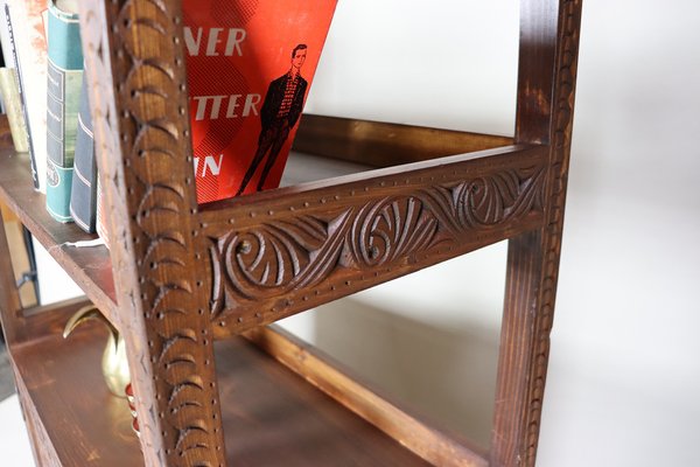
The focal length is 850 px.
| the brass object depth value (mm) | 1133 |
